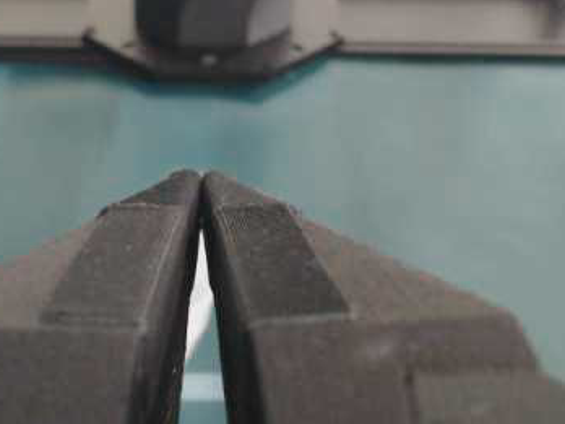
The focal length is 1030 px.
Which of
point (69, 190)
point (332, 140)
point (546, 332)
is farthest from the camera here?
point (332, 140)

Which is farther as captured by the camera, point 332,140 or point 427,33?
point 427,33

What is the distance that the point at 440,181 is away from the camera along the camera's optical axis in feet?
2.193

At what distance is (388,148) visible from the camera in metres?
0.698

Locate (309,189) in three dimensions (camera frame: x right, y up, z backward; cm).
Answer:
(1.7, 1.4, -65.5)

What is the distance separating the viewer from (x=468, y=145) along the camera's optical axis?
0.706 meters

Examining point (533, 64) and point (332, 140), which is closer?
point (332, 140)

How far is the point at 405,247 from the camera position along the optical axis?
0.611m

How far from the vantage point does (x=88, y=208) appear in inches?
24.67

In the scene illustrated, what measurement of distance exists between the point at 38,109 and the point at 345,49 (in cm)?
24.5

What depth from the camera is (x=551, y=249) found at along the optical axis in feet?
2.022

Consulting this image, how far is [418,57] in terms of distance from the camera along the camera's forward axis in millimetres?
806

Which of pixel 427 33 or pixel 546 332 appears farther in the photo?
pixel 427 33

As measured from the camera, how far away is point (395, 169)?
0.677 m

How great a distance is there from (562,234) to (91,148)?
0.303 m

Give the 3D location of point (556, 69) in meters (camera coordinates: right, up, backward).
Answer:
(0.210, 0.110, -0.803)

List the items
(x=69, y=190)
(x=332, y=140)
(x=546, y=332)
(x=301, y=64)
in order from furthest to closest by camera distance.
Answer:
(x=301, y=64) > (x=332, y=140) > (x=69, y=190) > (x=546, y=332)

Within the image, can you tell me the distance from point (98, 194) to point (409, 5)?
1.225 feet

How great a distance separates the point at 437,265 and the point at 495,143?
0.146 metres

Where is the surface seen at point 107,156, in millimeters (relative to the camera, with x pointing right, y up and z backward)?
(-115, 36, -675)

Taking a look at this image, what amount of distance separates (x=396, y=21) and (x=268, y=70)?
0.158 meters

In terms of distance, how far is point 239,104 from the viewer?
738mm
